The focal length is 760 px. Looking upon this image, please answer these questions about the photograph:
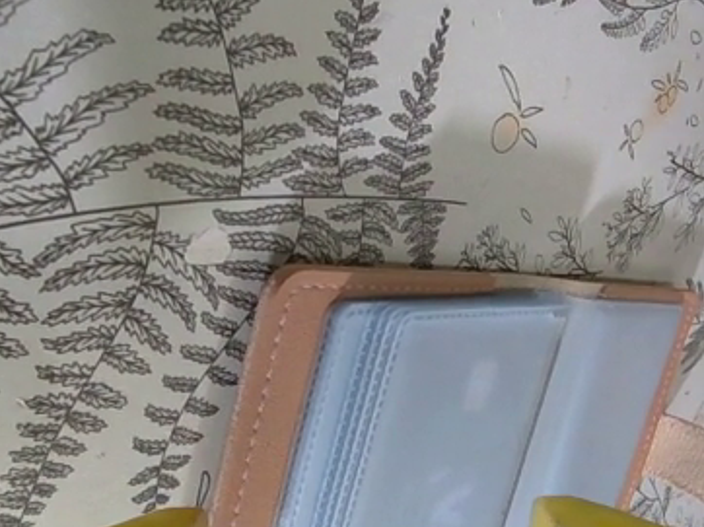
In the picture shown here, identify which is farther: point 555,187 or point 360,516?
point 555,187

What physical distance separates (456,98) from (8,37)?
0.254 feet

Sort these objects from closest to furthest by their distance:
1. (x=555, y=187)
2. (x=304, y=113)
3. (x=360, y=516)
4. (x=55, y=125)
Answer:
(x=55, y=125) → (x=304, y=113) → (x=360, y=516) → (x=555, y=187)

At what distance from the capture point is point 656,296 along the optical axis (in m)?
0.200

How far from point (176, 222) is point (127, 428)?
0.031m

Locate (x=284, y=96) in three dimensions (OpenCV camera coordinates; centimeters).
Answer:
(-1.0, -2.5, 11.1)

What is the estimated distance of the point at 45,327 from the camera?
3.84 inches

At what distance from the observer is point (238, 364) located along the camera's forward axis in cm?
12.1

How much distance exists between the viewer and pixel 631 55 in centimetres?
17.1

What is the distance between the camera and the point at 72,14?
88 millimetres

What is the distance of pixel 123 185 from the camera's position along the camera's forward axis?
99 millimetres

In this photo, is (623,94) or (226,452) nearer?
(226,452)

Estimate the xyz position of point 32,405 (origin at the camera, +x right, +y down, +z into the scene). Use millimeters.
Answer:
(-42, 19, 99)

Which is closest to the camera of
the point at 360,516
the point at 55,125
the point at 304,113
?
the point at 55,125

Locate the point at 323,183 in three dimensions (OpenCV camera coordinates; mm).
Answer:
(-4, -13, 122)

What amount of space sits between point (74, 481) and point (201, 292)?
0.105 ft

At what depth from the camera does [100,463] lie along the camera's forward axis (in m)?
0.109

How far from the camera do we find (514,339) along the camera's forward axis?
0.152m

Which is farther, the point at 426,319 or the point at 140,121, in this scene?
the point at 426,319

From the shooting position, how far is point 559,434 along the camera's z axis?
18.2 cm

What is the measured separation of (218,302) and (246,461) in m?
0.027

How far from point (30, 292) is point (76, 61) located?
0.095 ft

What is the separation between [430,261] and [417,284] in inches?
0.46
